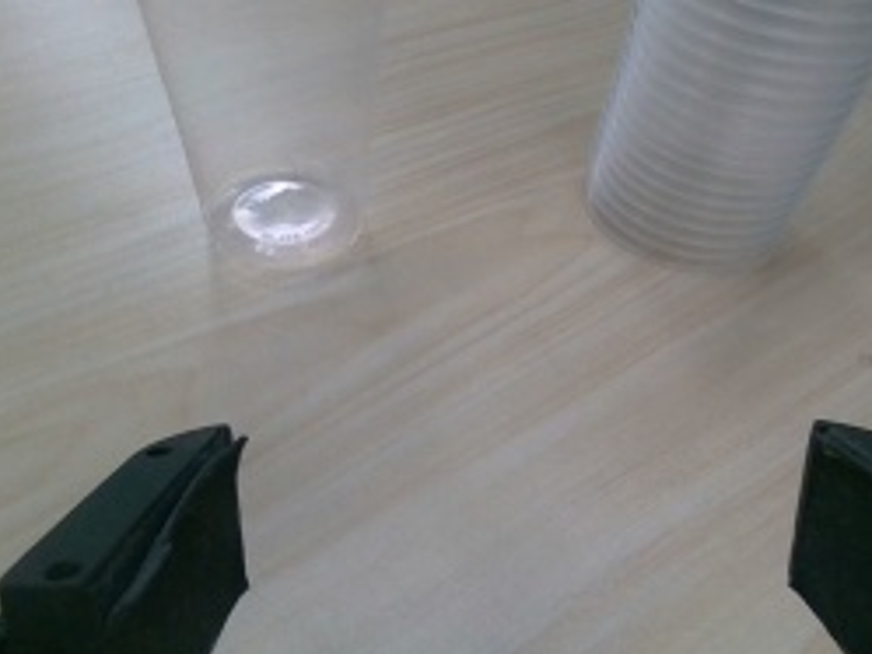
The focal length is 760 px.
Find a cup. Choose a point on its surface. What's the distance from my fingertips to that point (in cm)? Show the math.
Where the fingertips would meet: pixel (510, 470), depth: about 11.4 cm
Cup: pixel (267, 61), depth: about 17.6 cm
Forward = object depth - fingertip depth = 17.6 - 11.4 = 6.2 cm
Right of the fingertips: about -5.1 cm
Down from the fingertips: about -9.1 cm
Distance = sqrt(forward^2 + right^2 + down^2) = sqrt(6.2^2 + (-5.1)^2 + (-9.1)^2) = 12.1 cm
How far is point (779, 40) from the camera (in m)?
0.188
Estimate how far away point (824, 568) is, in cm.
9.1
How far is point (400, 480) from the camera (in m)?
0.190
